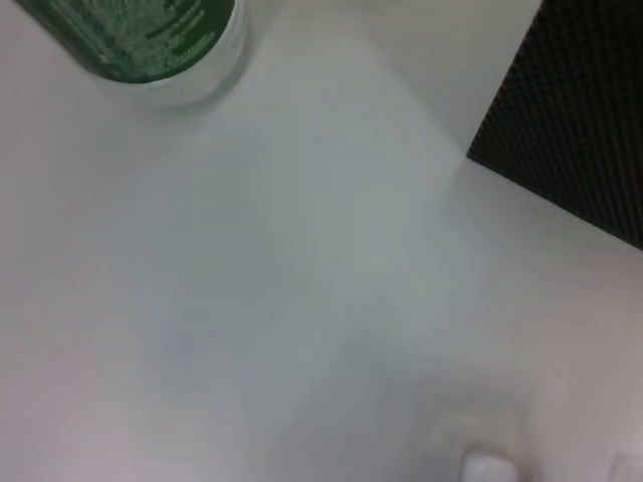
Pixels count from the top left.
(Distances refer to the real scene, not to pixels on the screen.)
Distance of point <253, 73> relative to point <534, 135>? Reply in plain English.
That's roughly 4.0 inches.
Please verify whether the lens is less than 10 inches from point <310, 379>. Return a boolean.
true
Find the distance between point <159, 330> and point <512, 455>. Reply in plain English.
Roughly 4.6 inches.
